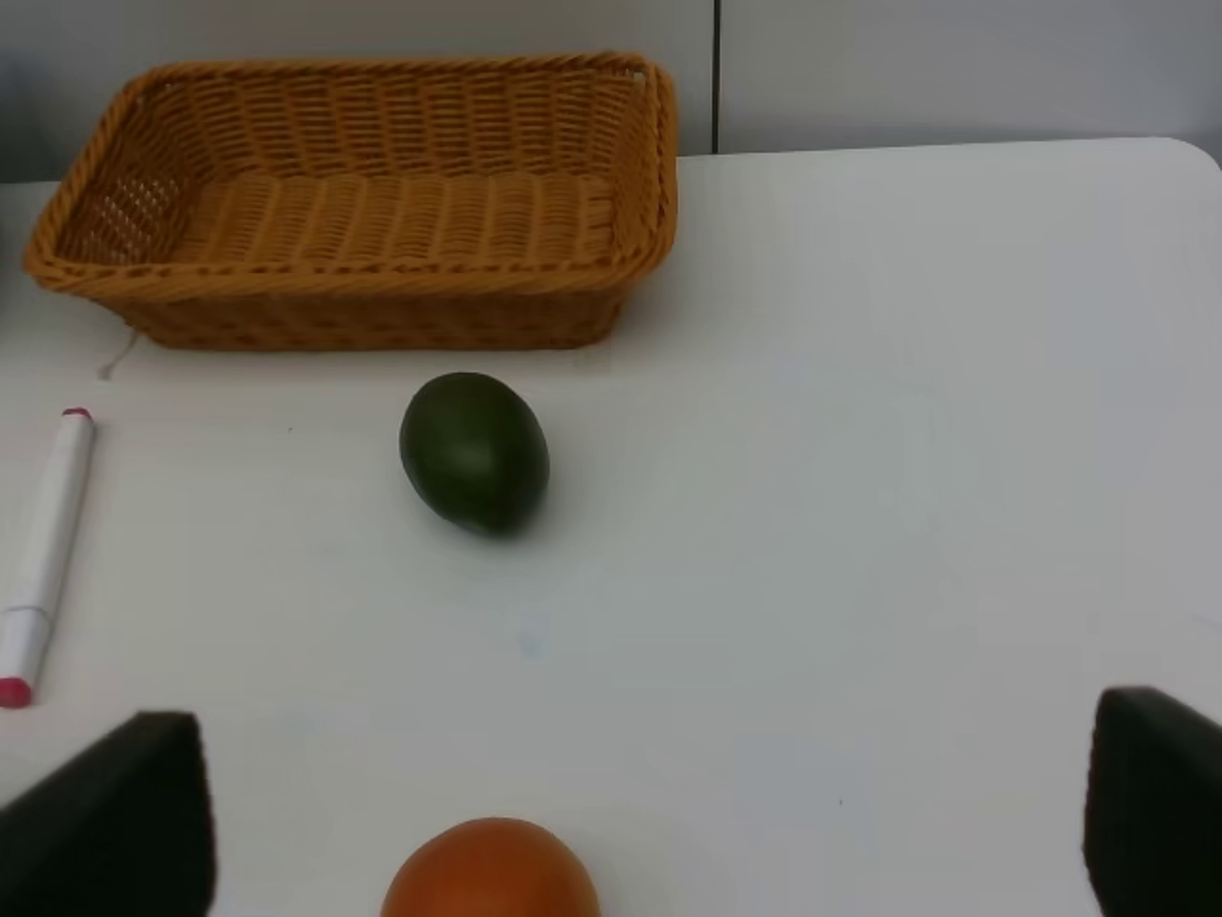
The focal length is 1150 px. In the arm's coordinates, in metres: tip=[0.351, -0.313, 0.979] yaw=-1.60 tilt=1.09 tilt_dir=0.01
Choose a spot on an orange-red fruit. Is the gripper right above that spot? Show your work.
Orange-red fruit: at (493, 875)
Spot straight below the gripper: below the image
Gap right in the image ≈ -0.054 m
Gap up in the image ≈ 0.071 m
Image right, in the arm's axes = (cos(yaw), sin(yaw)) = (cos(-1.60), sin(-1.60)) = (-0.029, -1.000)
Image up, in the arm's axes = (-sin(yaw), cos(yaw)) = (1.000, -0.029)
Move = gap right × image right + gap up × image up = -0.054 × (-0.029, -1.000) + 0.071 × (1.000, -0.029) = (0.073, 0.052) m
New position = tip + move = (0.351, -0.313) + (0.073, 0.052) = (0.424, -0.261) m
Length of the move = √(0.073² + 0.052²) = 0.090 m
Lined up (within 0.02 m)? 0.090 ≥ 0.02, so no
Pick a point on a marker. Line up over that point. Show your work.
Marker: at (44, 551)
Spot straight below the gripper: below the image
Gap right in the image ≈ -0.261 m
Gap up in the image ≈ 0.235 m
Image right, in the arm's axes = (cos(yaw), sin(yaw)) = (cos(-1.60), sin(-1.60)) = (-0.029, -1.000)
Image up, in the arm's axes = (-sin(yaw), cos(yaw)) = (1.000, -0.029)
Move = gap right × image right + gap up × image up = -0.261 × (-0.029, -1.000) + 0.235 × (1.000, -0.029) = (0.243, 0.254) m
New position = tip + move = (0.351, -0.313) + (0.243, 0.254) = (0.594, -0.059) m
Length of the move = √(0.243² + 0.254²) = 0.352 m
Lined up before moving (within 0.02 m)? 0.352 ≥ 0.02, so no
